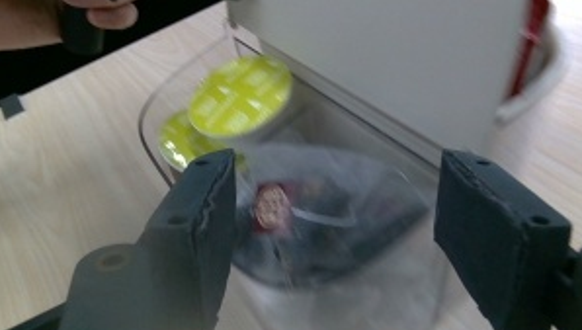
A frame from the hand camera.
pixel 147,252 depth:
0.07 m.
closest between pixel 161,139 and pixel 188,211:
Pixel 188,211.
pixel 213,14 camera depth:
0.54 m.
distance from pixel 147,252 to pixel 161,139:
0.16 m.
true distance pixel 102,108 to pixel 444,65:
0.38 m.
depth at pixel 444,65:
0.13 m.
